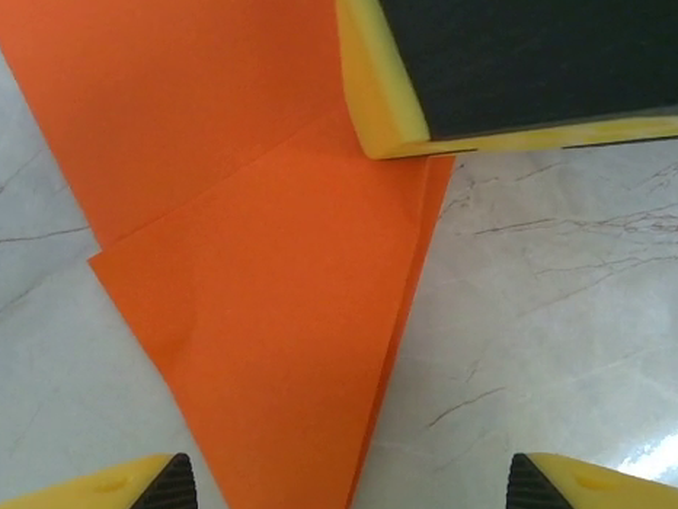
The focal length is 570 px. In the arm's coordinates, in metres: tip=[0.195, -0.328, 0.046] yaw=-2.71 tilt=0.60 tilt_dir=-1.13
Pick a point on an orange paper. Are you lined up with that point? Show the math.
Orange paper: at (168, 44)
Going straight down, the gripper lands at: (350, 451)
Gap right in the image ≈ -0.042 m
Gap up in the image ≈ 0.093 m
Image right, in the arm's axes = (cos(yaw), sin(yaw)) = (cos(-2.71), sin(-2.71)) = (-0.908, -0.418)
Image up, in the arm's axes = (-sin(yaw), cos(yaw)) = (0.418, -0.908)
Move = gap right × image right + gap up × image up = -0.042 × (-0.908, -0.418) + 0.093 × (0.418, -0.908) = (0.077, -0.067) m
Goal = tip + move = (0.195, -0.328) + (0.077, -0.067) = (0.272, -0.395) m
Length of the move = √(0.077² + (-0.067)²) = 0.102 m
Lined up (within 0.02 m)? 0.102 ≥ 0.02, so no
